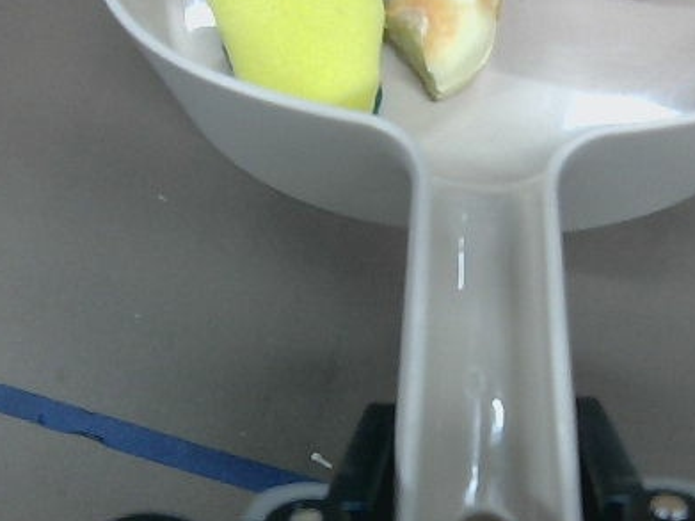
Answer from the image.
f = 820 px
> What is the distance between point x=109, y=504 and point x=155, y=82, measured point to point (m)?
0.167 m
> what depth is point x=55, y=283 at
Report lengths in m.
0.320 m
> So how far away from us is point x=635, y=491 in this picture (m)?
0.110 m
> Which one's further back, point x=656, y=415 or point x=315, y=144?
point x=656, y=415
